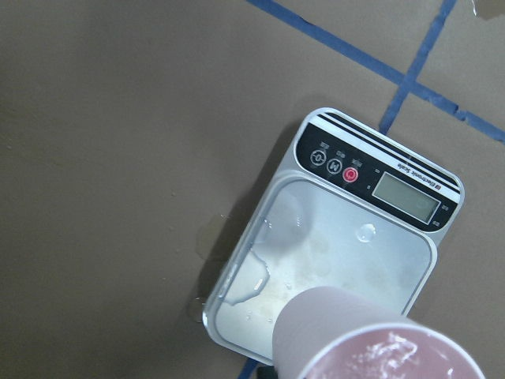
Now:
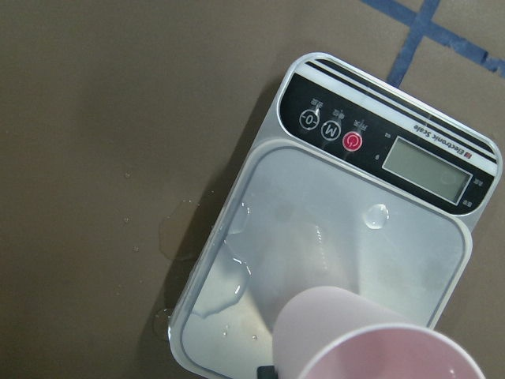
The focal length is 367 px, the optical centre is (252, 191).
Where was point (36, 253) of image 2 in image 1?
[100, 251]
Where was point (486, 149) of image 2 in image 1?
[452, 183]
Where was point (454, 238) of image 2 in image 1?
[423, 250]
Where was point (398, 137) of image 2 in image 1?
[385, 172]
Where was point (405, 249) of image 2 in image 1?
[386, 258]
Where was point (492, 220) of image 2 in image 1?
[456, 236]
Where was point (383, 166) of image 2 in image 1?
[373, 194]
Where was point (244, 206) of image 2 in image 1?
[266, 222]
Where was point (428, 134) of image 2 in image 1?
[408, 171]
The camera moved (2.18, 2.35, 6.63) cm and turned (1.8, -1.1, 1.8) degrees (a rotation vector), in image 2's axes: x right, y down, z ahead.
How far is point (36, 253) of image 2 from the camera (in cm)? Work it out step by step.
In image 1: (100, 251)
Lens distortion: small
Without the rotation = (100, 251) rotated by (-1.8, 1.1, -1.8) degrees = (109, 267)
Parallax in x = 109 − 36 = 73 px
Pixels from centre = 109 − 252 = -143 px
Depth = (focal length × move right − pixels from centre × move ahead) / parallax = (367 × 2.18 − (-143) × 6.63) / 73 = (800.06 − (-948.09)) / 73 = 1748.15 / 73 = 23.9 cm
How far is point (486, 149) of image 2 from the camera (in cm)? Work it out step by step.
In image 1: (452, 183)
Lens distortion: small
Without the rotation = (452, 183) rotated by (-1.8, 1.1, -1.8) degrees = (461, 188)
Parallax in y = 188 − 149 = 39 px
Pixels from centre = 188 − 191 = -3 px
Depth = (focal length × move down − pixels from centre × move ahead) / parallax = (367 × 2.35 − (-3) × 6.63) / 39 = (862.45 − (-19.89)) / 39 = 882.34 / 39 = 22.6 cm
